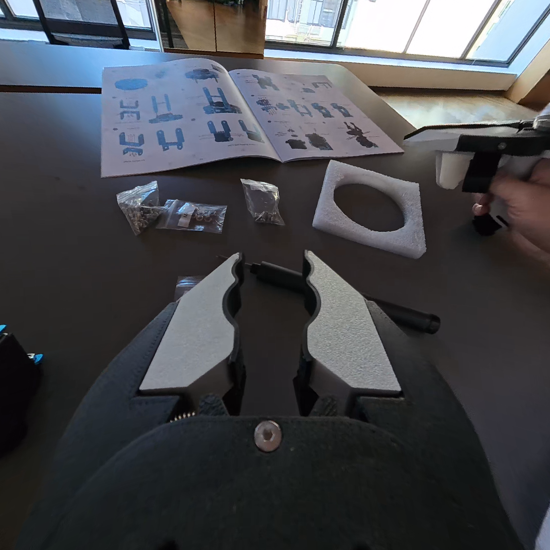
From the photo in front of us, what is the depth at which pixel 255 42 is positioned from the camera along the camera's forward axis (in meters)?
2.250

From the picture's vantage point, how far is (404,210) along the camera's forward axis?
0.903 ft

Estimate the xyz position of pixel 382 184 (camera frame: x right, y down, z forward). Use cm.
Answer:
(13.6, -11.5, 29.2)

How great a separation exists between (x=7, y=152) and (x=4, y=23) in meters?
3.469

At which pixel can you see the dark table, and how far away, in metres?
(59,267), 0.183 metres

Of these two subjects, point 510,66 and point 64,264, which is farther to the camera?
point 510,66

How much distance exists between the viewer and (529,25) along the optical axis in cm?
358.3

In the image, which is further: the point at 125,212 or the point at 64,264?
the point at 125,212

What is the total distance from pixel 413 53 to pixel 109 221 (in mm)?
5083

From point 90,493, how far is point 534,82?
6436mm

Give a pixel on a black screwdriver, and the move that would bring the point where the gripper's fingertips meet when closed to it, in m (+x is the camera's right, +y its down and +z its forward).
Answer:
(398, 312), offset (0.101, 0.045, 0.035)

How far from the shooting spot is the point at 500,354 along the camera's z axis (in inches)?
7.70

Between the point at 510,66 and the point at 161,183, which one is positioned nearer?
the point at 161,183

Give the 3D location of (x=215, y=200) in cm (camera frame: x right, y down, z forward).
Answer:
(-6.4, -7.9, 24.8)

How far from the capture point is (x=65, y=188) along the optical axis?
228 millimetres

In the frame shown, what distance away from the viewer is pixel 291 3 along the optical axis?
263.6cm

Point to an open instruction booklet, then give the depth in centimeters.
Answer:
[208, 119], 31.3 centimeters

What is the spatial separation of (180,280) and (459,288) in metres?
0.265

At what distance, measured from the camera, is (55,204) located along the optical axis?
215 mm

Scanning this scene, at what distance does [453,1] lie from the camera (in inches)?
119.88
